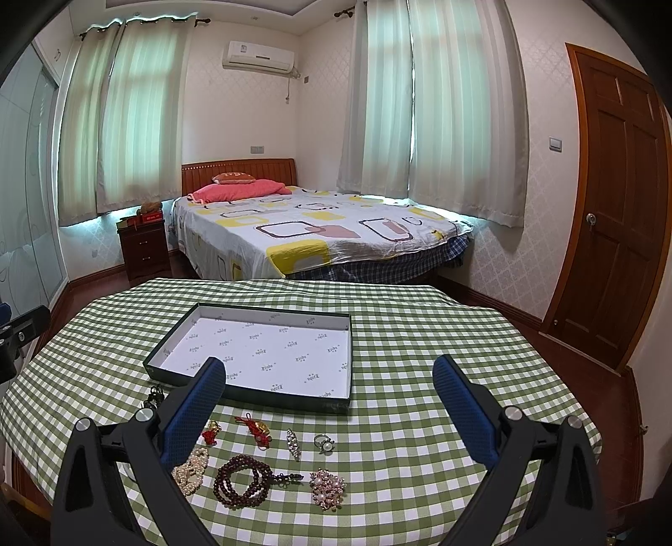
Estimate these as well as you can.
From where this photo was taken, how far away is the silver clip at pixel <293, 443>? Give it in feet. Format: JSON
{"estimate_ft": 0.9}
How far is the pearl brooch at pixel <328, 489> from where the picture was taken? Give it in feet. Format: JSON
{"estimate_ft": 0.7}
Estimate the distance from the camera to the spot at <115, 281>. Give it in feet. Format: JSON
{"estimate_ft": 5.9}
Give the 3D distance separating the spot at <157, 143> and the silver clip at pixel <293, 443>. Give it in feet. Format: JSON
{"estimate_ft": 8.9}
